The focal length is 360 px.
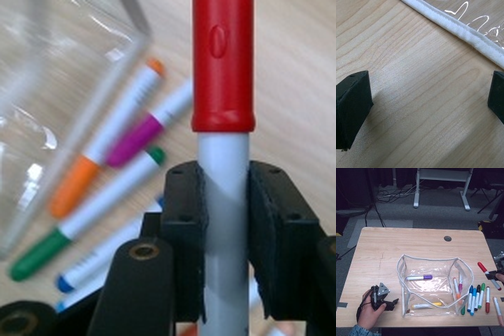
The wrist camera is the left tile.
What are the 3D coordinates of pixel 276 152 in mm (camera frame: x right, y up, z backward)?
(82, 11, -269)

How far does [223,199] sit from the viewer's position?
10.1 centimetres

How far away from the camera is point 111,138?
0.27 m

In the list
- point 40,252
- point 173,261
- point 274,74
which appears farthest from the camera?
point 274,74

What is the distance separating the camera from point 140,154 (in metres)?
0.27

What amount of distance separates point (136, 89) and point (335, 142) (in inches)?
6.08

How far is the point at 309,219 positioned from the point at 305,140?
0.21 m

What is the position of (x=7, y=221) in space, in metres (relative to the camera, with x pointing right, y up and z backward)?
(-0.116, -0.039, -0.271)

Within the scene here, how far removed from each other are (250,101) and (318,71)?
207 millimetres

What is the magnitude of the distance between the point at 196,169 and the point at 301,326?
201mm

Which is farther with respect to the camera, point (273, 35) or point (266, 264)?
point (273, 35)

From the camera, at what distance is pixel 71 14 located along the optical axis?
0.966ft

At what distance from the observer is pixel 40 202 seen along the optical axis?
0.885 ft

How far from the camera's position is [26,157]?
0.28 meters

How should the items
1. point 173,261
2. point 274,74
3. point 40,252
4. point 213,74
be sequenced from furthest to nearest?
point 274,74, point 40,252, point 213,74, point 173,261

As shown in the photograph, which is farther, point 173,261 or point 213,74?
point 213,74

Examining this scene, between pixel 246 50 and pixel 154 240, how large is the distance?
0.189 ft

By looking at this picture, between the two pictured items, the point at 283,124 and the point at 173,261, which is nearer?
the point at 173,261

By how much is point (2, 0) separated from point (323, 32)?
0.849ft

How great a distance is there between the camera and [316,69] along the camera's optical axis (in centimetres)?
27.7

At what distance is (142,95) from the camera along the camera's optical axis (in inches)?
10.62

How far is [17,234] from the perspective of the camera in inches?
10.51

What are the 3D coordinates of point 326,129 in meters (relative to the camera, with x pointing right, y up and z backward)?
(0.121, 0.029, -0.269)
